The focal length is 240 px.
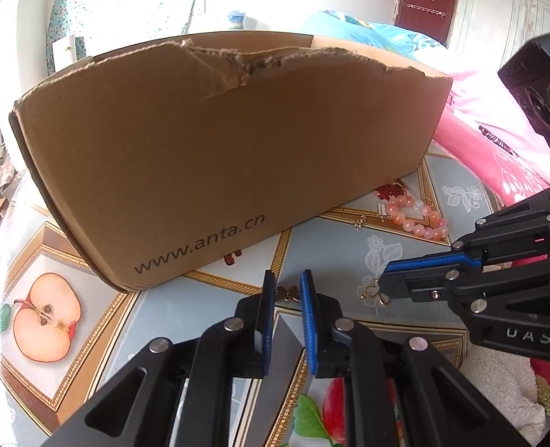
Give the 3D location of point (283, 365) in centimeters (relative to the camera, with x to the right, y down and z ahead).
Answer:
(0.3, 6.7, 9.9)

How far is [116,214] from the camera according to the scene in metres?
0.077

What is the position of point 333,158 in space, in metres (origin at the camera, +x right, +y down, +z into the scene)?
(0.033, -0.037, 0.130)

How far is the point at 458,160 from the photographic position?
236mm

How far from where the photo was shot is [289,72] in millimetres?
76

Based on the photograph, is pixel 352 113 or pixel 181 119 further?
pixel 352 113

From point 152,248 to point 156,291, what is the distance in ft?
0.108

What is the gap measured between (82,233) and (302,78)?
0.345 ft

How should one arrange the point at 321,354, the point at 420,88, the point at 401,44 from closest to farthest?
the point at 321,354
the point at 420,88
the point at 401,44

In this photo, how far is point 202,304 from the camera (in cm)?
11.7

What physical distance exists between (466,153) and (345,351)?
13.75 inches

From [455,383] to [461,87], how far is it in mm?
665

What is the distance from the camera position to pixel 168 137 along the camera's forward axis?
0.071 meters

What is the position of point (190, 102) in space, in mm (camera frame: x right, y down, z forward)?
(-27, -38, 66)

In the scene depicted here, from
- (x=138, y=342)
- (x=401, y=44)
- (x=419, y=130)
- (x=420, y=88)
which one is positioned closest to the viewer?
(x=138, y=342)

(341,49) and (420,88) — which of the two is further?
(420,88)

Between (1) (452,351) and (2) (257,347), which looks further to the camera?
(1) (452,351)

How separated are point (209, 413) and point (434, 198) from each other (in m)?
0.244

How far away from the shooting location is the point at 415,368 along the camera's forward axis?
0.051m

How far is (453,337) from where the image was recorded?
0.349ft

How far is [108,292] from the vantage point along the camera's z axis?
0.112m

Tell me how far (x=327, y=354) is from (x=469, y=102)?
0.628 m

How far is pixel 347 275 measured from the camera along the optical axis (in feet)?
0.448
